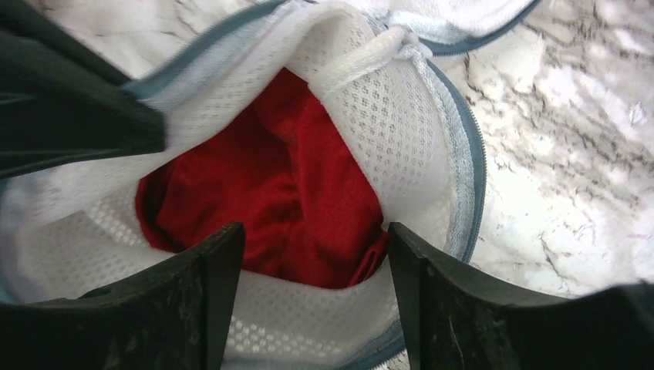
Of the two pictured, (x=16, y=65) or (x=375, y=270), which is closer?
(x=16, y=65)

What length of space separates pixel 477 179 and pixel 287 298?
90mm

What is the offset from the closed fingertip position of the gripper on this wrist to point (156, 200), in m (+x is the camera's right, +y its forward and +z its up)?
(-0.086, 0.029, 0.011)

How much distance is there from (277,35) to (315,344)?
114 mm

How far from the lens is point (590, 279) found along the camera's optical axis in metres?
0.19

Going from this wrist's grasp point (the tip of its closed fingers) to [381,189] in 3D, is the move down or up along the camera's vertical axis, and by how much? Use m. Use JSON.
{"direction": "up", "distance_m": 0.018}

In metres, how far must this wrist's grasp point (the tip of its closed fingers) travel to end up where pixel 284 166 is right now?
0.05

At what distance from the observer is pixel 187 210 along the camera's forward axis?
0.578 ft

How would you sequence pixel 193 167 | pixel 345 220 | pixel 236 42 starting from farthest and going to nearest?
pixel 193 167
pixel 345 220
pixel 236 42

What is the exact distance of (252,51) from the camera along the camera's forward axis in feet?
0.37

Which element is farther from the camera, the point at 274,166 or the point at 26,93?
the point at 274,166

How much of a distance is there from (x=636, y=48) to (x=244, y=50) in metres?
0.19

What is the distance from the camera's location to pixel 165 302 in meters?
0.08

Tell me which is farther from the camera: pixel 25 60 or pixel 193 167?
pixel 193 167

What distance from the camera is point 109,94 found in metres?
0.10

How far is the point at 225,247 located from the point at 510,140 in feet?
0.52

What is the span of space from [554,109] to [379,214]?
0.406 feet

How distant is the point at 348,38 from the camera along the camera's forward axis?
0.12 meters

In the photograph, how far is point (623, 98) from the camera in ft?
0.56

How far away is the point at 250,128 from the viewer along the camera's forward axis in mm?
175

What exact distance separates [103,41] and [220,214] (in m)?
0.15

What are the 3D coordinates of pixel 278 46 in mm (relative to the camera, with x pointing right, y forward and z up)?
(-17, 113, 48)

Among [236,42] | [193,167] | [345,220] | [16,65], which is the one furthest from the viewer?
[193,167]

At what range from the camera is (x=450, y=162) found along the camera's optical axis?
5.08 inches

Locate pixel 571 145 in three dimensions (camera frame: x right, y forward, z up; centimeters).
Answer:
(13.2, 18.0, 2.3)

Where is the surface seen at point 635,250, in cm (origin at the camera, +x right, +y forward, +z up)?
(16.8, 18.1, -3.4)

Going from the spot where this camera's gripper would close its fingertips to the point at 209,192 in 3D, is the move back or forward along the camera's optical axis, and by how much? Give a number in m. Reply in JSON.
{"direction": "forward", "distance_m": 0.027}
